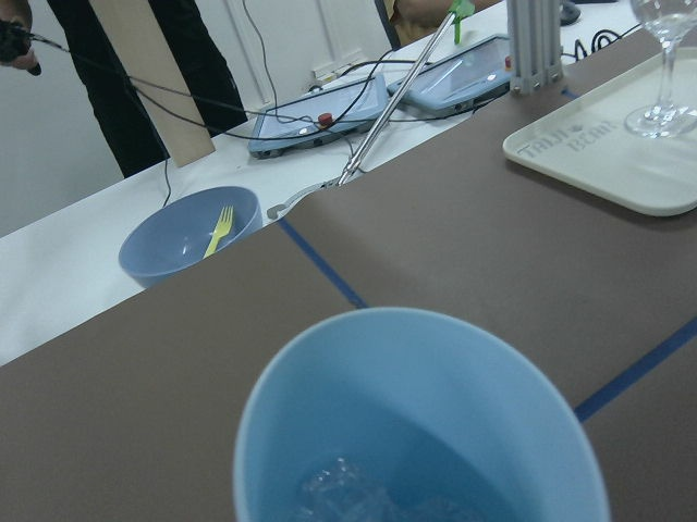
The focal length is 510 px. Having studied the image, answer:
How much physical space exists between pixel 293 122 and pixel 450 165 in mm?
532

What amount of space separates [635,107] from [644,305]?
0.32m

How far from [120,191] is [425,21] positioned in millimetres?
1057

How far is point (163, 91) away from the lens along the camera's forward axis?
102.4 centimetres

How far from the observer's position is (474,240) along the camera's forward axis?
47.6 centimetres

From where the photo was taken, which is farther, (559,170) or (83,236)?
(83,236)

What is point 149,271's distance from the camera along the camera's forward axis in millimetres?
678

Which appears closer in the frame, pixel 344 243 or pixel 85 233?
pixel 344 243

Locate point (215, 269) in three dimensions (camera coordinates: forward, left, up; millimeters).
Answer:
(560, 148, -6)

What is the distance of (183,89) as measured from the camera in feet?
3.42

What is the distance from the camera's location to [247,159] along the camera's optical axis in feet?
3.38

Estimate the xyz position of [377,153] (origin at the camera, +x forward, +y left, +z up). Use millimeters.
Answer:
(884, -49, 192)

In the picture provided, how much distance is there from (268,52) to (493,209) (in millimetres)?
2122

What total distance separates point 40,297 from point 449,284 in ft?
2.35

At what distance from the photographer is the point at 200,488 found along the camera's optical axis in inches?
13.80

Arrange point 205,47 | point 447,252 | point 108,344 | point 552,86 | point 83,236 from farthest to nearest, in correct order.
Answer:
point 205,47
point 83,236
point 552,86
point 108,344
point 447,252

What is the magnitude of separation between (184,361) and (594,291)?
35.0cm

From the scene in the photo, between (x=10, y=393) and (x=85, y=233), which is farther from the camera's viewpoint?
(x=85, y=233)

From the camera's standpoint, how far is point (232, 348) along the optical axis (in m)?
0.45

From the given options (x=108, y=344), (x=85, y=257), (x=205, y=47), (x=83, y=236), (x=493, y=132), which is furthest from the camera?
(x=205, y=47)

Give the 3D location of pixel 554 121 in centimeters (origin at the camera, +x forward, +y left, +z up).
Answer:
(59.5, -24.2, 16.8)

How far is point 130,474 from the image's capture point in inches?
14.81

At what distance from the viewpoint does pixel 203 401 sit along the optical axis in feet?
1.35
